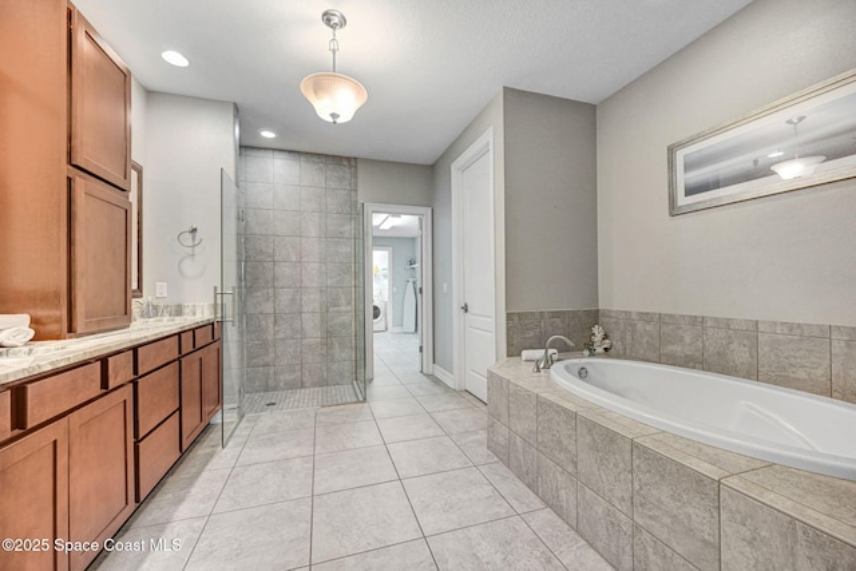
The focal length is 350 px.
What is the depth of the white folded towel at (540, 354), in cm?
251.6
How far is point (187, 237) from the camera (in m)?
2.752
